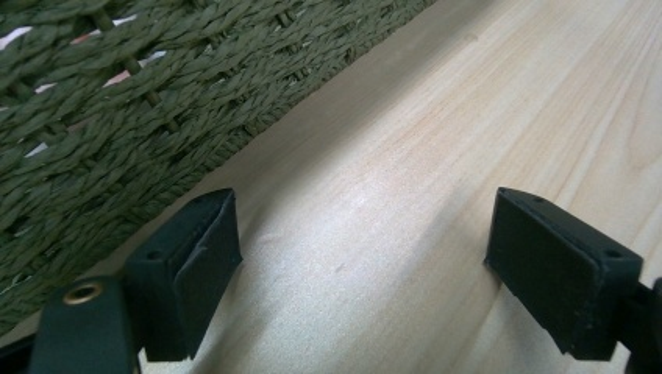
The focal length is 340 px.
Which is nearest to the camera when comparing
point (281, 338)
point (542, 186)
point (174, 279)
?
point (174, 279)

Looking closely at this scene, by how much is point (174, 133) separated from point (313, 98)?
2.24 inches

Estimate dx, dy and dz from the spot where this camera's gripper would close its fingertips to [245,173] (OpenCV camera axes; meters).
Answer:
(-0.039, -0.012, 0.004)

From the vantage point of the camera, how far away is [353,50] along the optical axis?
137 millimetres

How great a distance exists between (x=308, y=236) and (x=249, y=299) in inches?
1.00

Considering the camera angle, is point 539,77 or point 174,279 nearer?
point 174,279

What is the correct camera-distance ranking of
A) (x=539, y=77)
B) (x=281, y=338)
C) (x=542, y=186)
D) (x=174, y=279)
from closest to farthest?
(x=174, y=279) → (x=281, y=338) → (x=542, y=186) → (x=539, y=77)

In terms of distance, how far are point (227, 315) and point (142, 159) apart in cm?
4.9

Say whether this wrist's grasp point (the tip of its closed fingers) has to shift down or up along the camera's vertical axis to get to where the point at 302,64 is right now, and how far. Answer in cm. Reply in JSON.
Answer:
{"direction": "up", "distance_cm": 5.1}

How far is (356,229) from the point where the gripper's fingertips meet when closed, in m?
0.008

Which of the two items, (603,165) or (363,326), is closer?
(363,326)

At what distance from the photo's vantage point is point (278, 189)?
114 mm

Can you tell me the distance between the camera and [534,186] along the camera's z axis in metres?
0.12

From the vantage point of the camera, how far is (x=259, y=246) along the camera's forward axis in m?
0.10

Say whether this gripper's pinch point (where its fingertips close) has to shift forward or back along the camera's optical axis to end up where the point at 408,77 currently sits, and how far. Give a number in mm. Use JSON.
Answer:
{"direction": "forward", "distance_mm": 27}

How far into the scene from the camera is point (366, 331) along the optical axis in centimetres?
9.4

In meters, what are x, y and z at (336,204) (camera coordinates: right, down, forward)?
(0.002, 0.006, 0.112)

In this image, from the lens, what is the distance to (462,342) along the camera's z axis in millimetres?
92

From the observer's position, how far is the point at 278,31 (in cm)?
10.2

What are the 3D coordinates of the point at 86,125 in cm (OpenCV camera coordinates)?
(-5.5, -1.4, 7.5)

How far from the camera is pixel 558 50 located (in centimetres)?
15.0

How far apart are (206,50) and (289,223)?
0.06 m

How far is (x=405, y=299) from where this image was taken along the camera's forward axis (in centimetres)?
9.8

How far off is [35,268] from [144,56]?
0.06 meters

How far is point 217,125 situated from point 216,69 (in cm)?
1.9

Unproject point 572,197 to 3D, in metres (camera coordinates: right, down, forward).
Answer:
(0.082, 0.003, 0.114)

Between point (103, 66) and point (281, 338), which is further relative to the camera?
point (281, 338)
